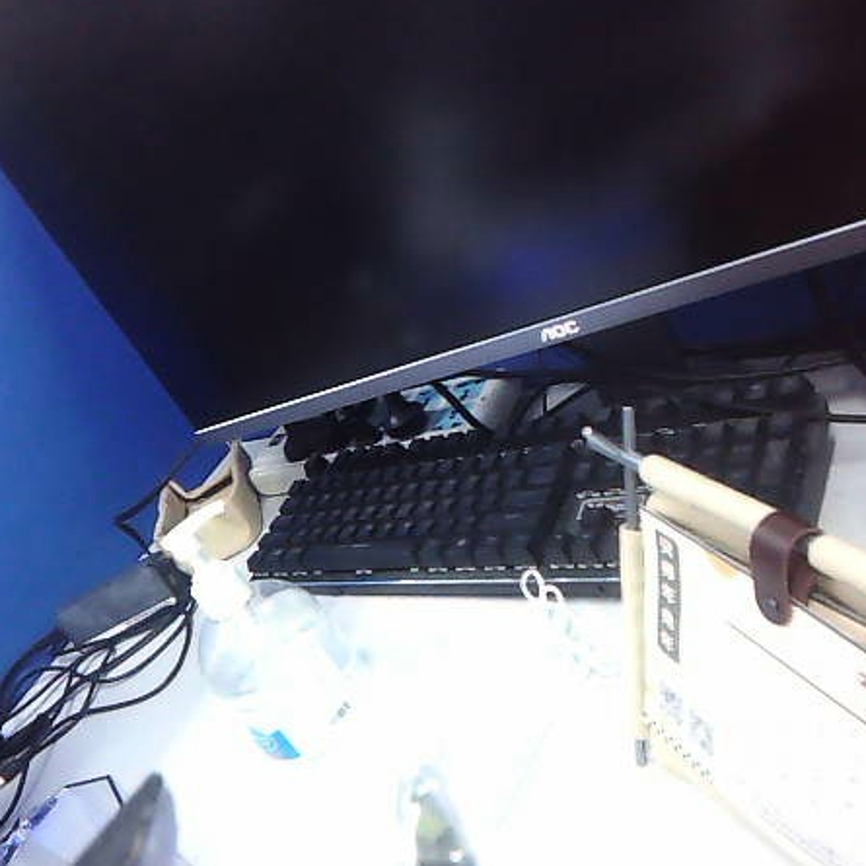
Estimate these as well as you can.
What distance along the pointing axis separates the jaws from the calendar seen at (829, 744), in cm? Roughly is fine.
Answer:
Looks like 15 cm.
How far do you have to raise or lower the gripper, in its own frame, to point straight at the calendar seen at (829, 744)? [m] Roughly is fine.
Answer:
The up/down offset of the calendar seen at (829, 744) from the tool axis, in the gripper's own frame, is 0.17 m down.
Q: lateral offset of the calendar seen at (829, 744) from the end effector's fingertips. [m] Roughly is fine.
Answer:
0.16 m to the right to line up with the calendar seen at (829, 744).
